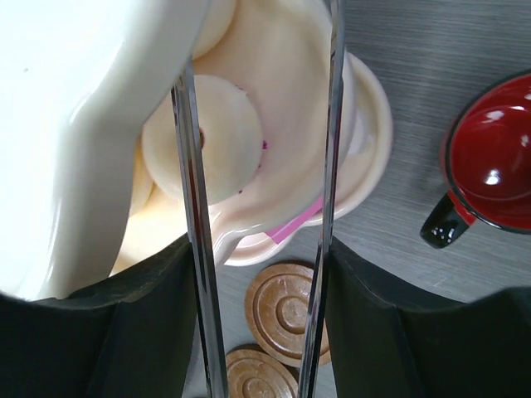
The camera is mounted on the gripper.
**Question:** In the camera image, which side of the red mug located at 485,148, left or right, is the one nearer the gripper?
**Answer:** left

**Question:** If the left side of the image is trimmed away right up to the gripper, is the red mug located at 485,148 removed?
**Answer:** no

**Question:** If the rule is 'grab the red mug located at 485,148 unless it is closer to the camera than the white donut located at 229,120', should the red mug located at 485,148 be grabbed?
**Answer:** yes

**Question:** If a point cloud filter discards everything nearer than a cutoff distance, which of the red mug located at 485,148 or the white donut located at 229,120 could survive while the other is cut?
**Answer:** the red mug

